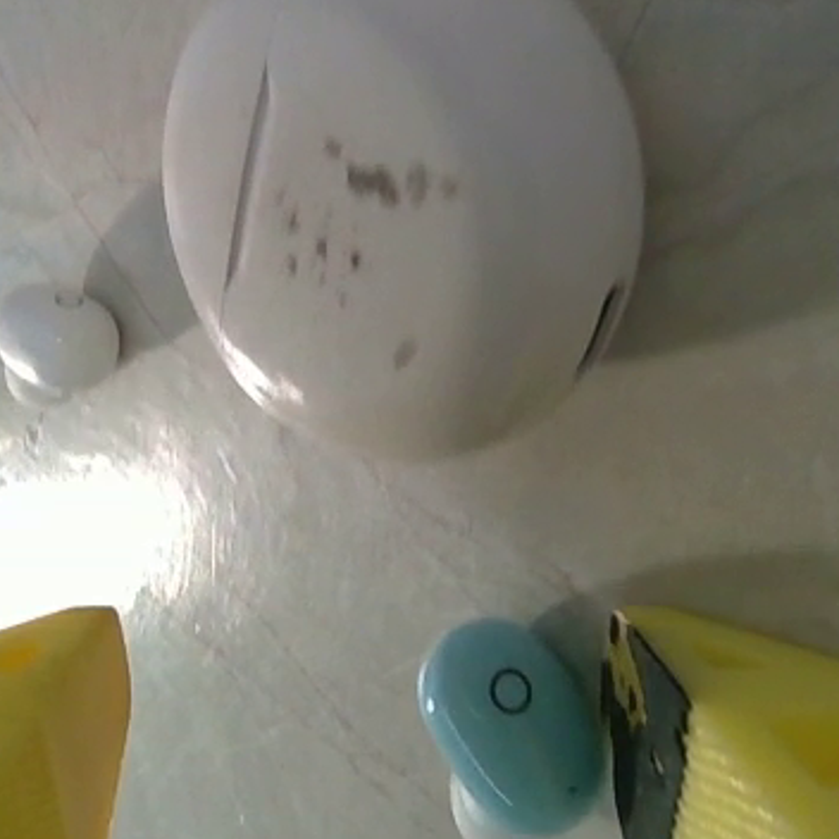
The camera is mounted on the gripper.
Is pulling the light blue earbud at (516, 718) to the left in the photo a way to move it away from the white earbud at (56, 337)?
A. yes
B. no
=> B
When swapping the light blue earbud at (516, 718) and the white earbud at (56, 337), which object travels toward the left of the frame: the white earbud at (56, 337) or the light blue earbud at (516, 718)?
A. the light blue earbud
B. the white earbud
=> A
With equal real widths, which would appear wider in the image: the light blue earbud at (516, 718) or the white earbud at (56, 337)?
A. the light blue earbud
B. the white earbud
=> A
